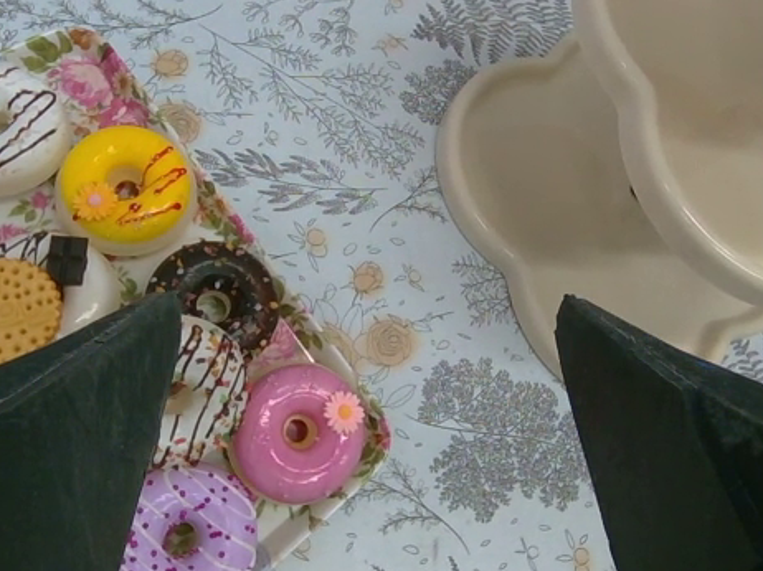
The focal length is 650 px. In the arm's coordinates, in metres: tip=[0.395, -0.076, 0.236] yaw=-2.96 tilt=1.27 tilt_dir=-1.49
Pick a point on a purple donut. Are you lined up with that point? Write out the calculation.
Purple donut: at (192, 540)
Where the gripper would land if lowered straight down: (252, 402)
Error right in the picture: about -0.019 m
Error up in the picture: about -0.062 m
Picture right, in the arm's axes = (cos(yaw), sin(yaw)) = (cos(-2.96), sin(-2.96)) = (-0.984, -0.181)
Picture up, in the arm's axes = (-sin(yaw), cos(yaw)) = (0.181, -0.984)
Move = error right * picture right + error up * picture up = -0.019 * (-0.984, -0.181) + (-0.062) * (0.181, -0.984) = (0.007, 0.064) m
New position = tip + move = (0.395, -0.076) + (0.007, 0.064) = (0.402, -0.012) m
Distance to move = sqrt(0.007^2 + 0.064^2) = 0.064 m
Lined up (within 0.02 m)? 0.064 >= 0.02, so no
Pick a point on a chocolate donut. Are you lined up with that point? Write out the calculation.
Chocolate donut: at (225, 286)
Where the gripper would land if lowered straight down: (252, 402)
Error right in the picture: about -0.017 m
Error up in the picture: about 0.056 m
Picture right, in the arm's axes = (cos(yaw), sin(yaw)) = (cos(-2.96), sin(-2.96)) = (-0.984, -0.181)
Picture up, in the arm's axes = (-sin(yaw), cos(yaw)) = (0.181, -0.984)
Move = error right * picture right + error up * picture up = -0.017 * (-0.984, -0.181) + 0.056 * (0.181, -0.984) = (0.027, -0.052) m
New position = tip + move = (0.395, -0.076) + (0.027, -0.052) = (0.422, -0.128) m
Distance to move = sqrt(0.027^2 + (-0.052)^2) = 0.059 m
Lined up (within 0.02 m)? 0.059 >= 0.02, so no
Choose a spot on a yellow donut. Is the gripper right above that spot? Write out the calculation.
Yellow donut: at (126, 182)
Where the gripper would land if lowered straight down: (252, 402)
Error right in the picture: about -0.071 m
Error up in the picture: about 0.105 m
Picture right, in the arm's axes = (cos(yaw), sin(yaw)) = (cos(-2.96), sin(-2.96)) = (-0.984, -0.181)
Picture up, in the arm's axes = (-sin(yaw), cos(yaw)) = (0.181, -0.984)
Move = error right * picture right + error up * picture up = -0.071 * (-0.984, -0.181) + 0.105 * (0.181, -0.984) = (0.089, -0.090) m
New position = tip + move = (0.395, -0.076) + (0.089, -0.090) = (0.484, -0.166) m
Distance to move = sqrt(0.089^2 + (-0.090)^2) = 0.127 m
Lined up (within 0.02 m)? 0.127 >= 0.02, so no
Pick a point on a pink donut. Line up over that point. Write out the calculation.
Pink donut: at (286, 451)
Where the gripper would land if lowered straight down: (252, 402)
Error right in the picture: about 0.018 m
Error up in the picture: about -0.022 m
Picture right, in the arm's axes = (cos(yaw), sin(yaw)) = (cos(-2.96), sin(-2.96)) = (-0.984, -0.181)
Picture up, in the arm's axes = (-sin(yaw), cos(yaw)) = (0.181, -0.984)
Move = error right * picture right + error up * picture up = 0.018 * (-0.984, -0.181) + (-0.022) * (0.181, -0.984) = (-0.022, 0.018) m
New position = tip + move = (0.395, -0.076) + (-0.022, 0.018) = (0.373, -0.058) m
Distance to move = sqrt((-0.022)^2 + 0.018^2) = 0.028 m
Already lined up (within 0.02 m)? 0.028 >= 0.02, so no
